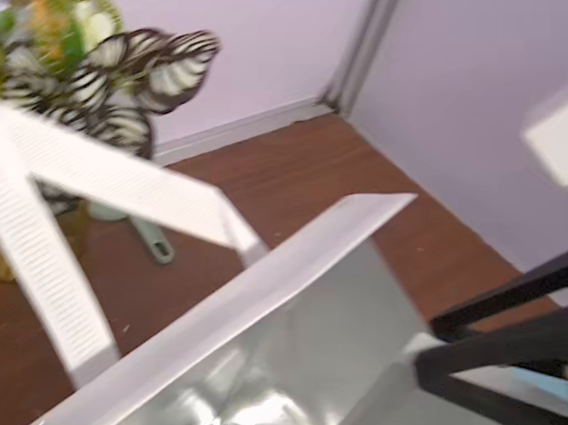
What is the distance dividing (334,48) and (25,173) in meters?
0.701

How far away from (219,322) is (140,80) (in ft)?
0.817

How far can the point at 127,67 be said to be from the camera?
1.330 feet

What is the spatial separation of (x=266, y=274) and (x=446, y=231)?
21.33 inches

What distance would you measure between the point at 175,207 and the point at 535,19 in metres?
0.562

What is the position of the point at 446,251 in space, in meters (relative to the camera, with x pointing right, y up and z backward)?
(0.176, -0.048, -0.753)

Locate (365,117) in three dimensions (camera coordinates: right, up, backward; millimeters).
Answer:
(104, 126, -934)

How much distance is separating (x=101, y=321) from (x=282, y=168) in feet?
1.821

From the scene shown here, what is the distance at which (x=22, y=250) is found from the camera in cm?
22.5

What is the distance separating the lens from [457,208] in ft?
2.782

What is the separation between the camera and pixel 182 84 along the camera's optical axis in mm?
449

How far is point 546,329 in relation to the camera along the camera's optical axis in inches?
10.16

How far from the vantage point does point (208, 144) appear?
2.553 ft

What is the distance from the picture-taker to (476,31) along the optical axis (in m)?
0.786

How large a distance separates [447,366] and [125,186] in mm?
170

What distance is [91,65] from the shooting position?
0.348m

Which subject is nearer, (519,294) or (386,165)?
(519,294)

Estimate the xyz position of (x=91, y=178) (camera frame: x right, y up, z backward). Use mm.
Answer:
(-95, 16, -270)

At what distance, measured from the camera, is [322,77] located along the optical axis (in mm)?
907
